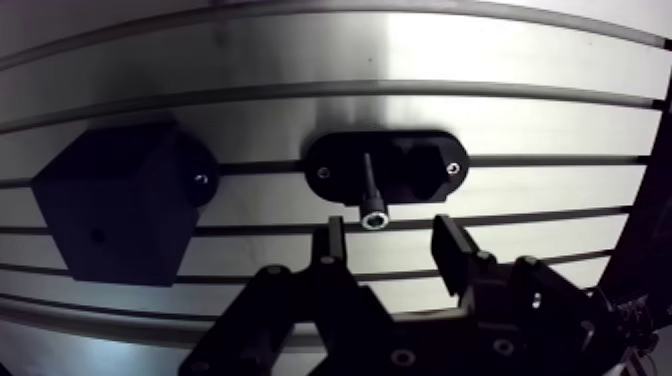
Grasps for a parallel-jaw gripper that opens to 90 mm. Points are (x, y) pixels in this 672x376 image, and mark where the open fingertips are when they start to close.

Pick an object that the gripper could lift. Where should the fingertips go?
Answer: [[353, 214], [408, 158]]

